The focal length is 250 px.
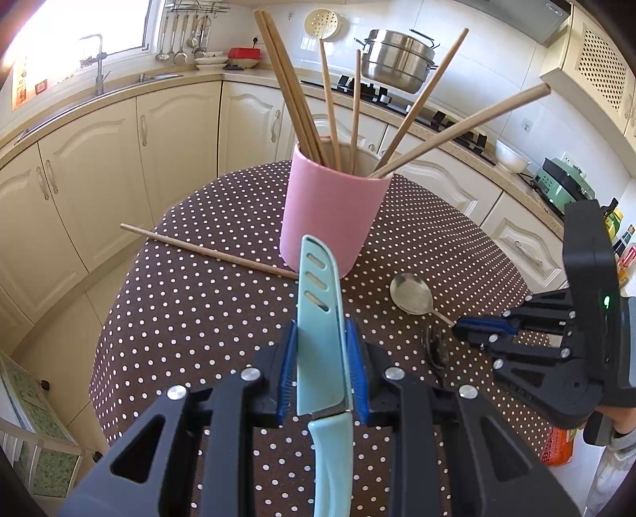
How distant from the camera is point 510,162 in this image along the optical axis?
2.008 ft

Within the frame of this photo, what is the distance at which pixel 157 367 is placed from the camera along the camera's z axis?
14.2 cm

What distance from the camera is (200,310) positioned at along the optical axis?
0.607 ft

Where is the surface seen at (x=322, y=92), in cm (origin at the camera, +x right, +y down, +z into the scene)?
(1.0, -59.3, 68.4)

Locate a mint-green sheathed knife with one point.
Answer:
(320,318)

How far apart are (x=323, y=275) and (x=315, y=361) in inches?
1.94

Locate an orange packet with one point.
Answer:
[559, 448]

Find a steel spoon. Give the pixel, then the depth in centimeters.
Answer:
(412,294), 24.8 centimeters

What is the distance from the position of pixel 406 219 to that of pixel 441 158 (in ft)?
1.442

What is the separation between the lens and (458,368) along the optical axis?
19.8 cm

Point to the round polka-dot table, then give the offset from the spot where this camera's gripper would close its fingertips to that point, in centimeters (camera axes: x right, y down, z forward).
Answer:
[191, 302], offset (-10.9, -0.4, 5.6)

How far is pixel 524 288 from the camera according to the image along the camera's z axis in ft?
1.039

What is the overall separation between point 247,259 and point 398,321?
0.522ft

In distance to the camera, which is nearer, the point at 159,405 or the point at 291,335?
the point at 159,405

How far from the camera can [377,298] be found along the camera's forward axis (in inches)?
9.34

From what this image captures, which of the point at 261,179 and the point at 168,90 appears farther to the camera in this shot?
the point at 168,90

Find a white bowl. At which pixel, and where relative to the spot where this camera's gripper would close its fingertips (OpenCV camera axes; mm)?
[511,157], offset (670, -414, 467)

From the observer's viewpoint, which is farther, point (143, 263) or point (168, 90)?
point (168, 90)

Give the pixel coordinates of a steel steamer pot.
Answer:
(398,60)

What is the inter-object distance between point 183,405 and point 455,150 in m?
0.781

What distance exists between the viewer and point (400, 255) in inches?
11.45

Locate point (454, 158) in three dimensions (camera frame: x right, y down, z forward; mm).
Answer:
(400, -319, 596)

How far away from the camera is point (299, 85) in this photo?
159 millimetres
